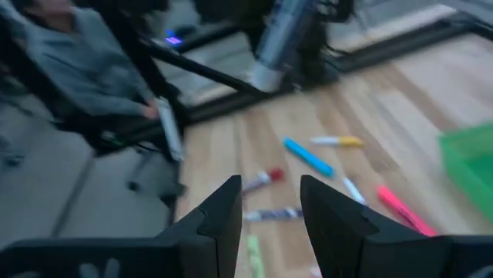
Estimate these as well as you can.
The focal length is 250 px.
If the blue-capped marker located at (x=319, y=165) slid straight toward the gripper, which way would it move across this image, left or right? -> left
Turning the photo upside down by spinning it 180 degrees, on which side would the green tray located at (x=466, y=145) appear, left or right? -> left
